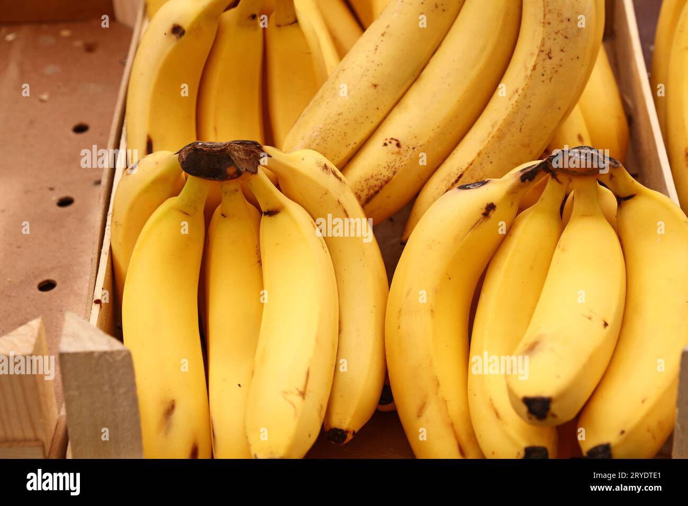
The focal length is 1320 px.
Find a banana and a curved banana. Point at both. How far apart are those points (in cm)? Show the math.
Banana: at (350, 281), depth ≈ 77.2 cm
Curved banana: at (444, 311), depth ≈ 74.7 cm
Difference in the image plane ≈ 5.6 cm
Depth difference = 77.2 - 74.7 = 2.5 cm
Total distance = √(difference in the image plane² + depth difference²) = √(5.6² + 2.5²) = 6.1 cm
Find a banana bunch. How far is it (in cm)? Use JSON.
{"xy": [250, 298], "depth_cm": 75.7}
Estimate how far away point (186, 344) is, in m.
0.738
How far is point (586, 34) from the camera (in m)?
0.801
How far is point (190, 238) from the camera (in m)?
0.759
